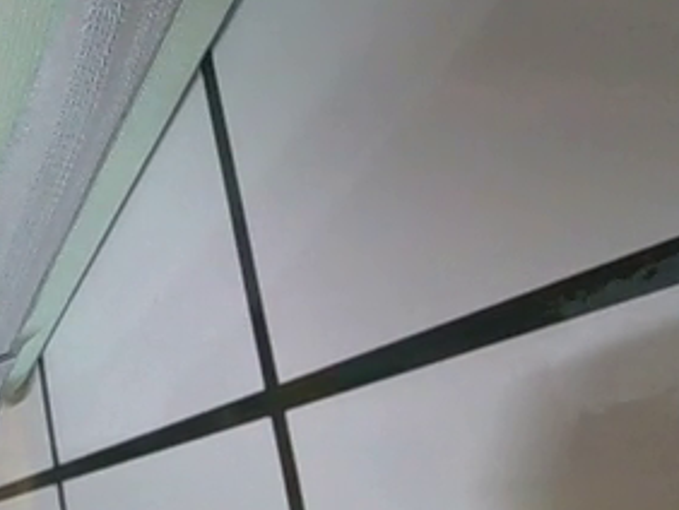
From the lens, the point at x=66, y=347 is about 21.0 cm away.
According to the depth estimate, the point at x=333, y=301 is 12.9 cm from the camera.
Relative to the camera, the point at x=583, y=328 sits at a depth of 9.8 cm.
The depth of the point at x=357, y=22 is 12.3 cm.
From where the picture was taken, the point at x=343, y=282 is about 12.8 cm away.
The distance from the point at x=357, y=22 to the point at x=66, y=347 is 11.9 cm.
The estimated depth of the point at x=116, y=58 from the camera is 13.5 cm.
